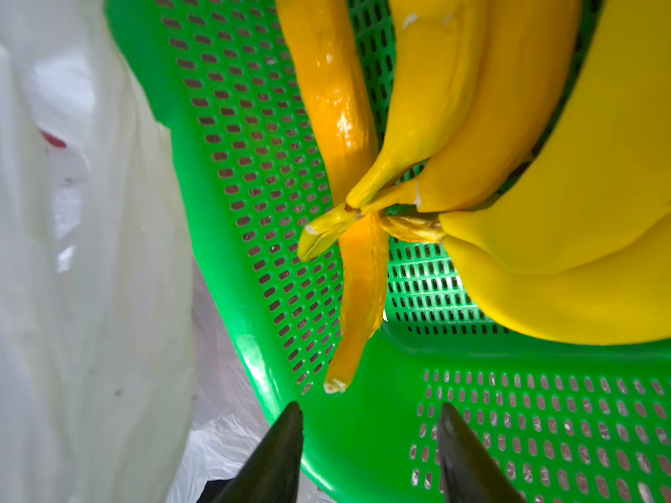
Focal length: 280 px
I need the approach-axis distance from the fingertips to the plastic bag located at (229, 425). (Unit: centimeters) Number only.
17.6
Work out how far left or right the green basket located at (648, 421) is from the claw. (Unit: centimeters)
13.6 to the right
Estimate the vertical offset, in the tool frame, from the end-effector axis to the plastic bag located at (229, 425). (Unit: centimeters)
27.0 down
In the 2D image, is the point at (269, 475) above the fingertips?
No
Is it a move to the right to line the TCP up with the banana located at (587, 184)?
Yes
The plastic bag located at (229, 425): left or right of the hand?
left
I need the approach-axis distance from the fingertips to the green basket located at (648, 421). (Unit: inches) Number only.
1.1
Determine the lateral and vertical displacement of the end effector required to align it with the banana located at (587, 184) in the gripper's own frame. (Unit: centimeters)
6.0 to the right, 6.9 up
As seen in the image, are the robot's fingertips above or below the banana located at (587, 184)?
Below
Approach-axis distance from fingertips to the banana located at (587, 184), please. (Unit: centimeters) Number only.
1.6
